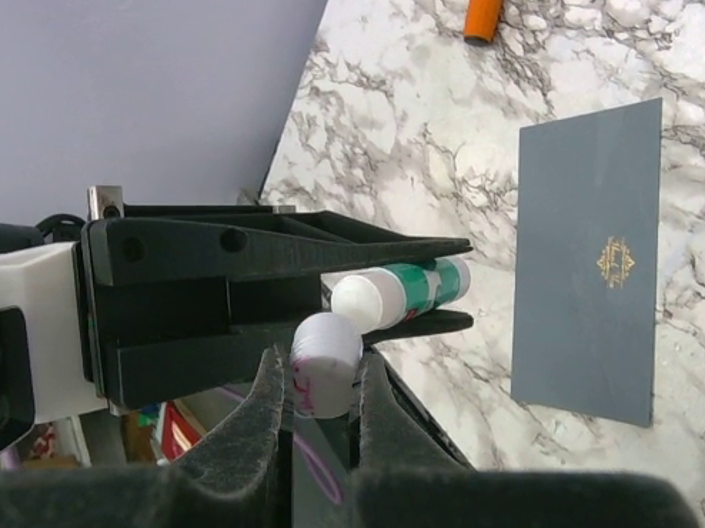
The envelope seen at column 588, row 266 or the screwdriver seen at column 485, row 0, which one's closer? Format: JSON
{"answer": "envelope"}
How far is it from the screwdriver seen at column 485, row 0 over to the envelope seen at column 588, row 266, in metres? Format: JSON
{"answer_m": 0.236}
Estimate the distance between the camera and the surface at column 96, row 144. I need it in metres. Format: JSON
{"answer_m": 0.697}
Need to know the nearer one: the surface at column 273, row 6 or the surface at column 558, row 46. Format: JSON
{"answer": "surface at column 558, row 46"}
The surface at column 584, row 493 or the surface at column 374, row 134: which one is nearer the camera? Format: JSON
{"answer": "surface at column 584, row 493"}
